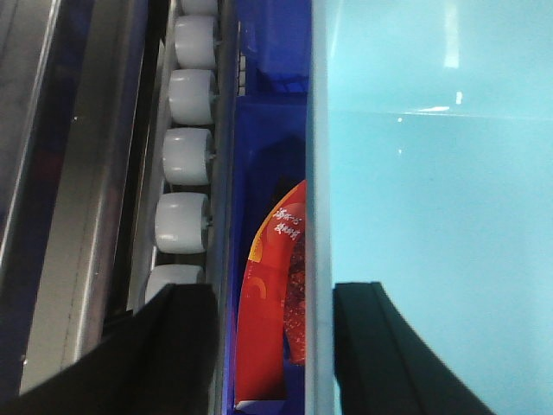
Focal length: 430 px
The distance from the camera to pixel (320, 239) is 11 cm.
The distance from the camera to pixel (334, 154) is 24 cm.
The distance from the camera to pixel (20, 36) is 25 cm.
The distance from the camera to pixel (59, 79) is 26 cm.
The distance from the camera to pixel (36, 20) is 25 cm.
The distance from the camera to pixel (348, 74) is 23 cm.
